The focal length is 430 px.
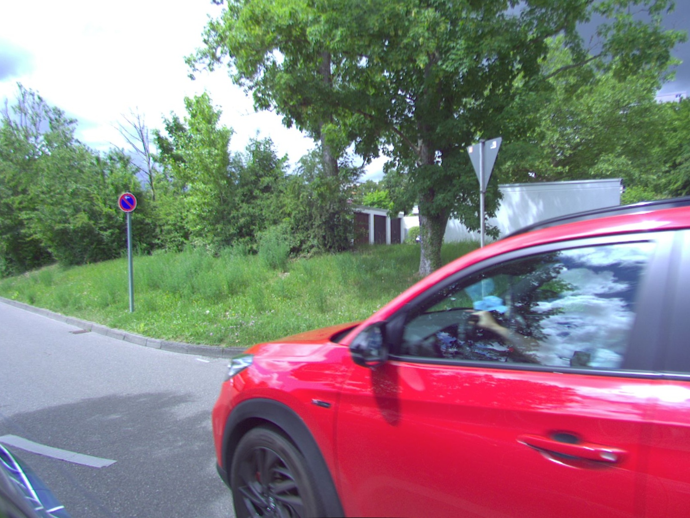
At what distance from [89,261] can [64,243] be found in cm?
204

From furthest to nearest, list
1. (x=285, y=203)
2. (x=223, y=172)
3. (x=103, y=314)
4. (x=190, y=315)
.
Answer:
(x=223, y=172) → (x=285, y=203) → (x=103, y=314) → (x=190, y=315)

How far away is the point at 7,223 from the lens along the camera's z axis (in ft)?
84.9

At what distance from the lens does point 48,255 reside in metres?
27.9

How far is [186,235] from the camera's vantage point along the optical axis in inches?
886

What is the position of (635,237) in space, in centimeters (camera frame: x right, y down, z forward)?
(82, -6, 118)

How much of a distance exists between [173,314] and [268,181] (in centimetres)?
676

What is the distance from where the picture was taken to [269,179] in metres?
17.0

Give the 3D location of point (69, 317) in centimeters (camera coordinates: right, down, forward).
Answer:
(-730, 150, 1168)

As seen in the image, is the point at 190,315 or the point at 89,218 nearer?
the point at 190,315

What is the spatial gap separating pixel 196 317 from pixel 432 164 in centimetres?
608

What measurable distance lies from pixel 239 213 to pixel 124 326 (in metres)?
7.48

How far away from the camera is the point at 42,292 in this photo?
17.8m

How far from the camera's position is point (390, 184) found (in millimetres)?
56099

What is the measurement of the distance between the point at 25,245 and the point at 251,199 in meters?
19.6

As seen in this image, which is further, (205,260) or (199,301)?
(205,260)

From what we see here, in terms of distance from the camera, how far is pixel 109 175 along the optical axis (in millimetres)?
25234

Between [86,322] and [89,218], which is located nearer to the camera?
[86,322]

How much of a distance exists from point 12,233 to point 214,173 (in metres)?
18.9

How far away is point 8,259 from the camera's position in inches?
1070

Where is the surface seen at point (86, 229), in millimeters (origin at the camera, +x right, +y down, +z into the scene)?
(-13106, -1438, 22280)

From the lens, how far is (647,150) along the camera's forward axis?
83.2 ft

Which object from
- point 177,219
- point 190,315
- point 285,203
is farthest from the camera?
point 177,219
